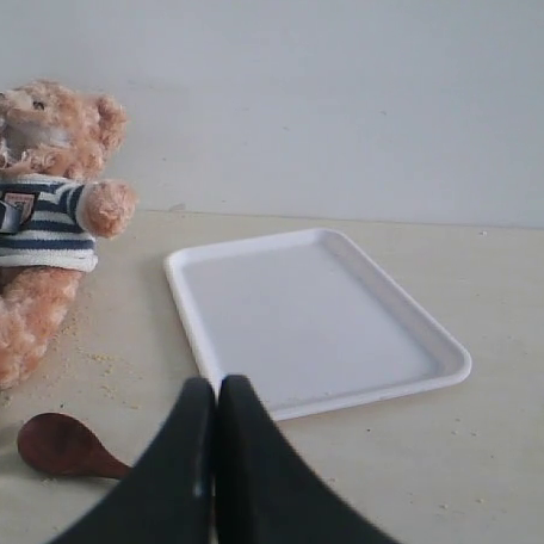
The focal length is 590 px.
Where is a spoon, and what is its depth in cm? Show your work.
Position in the image: (59, 446)
Edge pixels: (72, 476), (75, 419)
Apparent span = √((75 - 72)² + (476 - 419)²) = 57 px
True span ≈ 3.8 cm
Depth = focal length · true span / apparent span = 590 · 3.8 / 57 = 39.3 cm
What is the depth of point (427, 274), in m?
0.569
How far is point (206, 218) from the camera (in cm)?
70.2
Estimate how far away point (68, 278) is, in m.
0.462
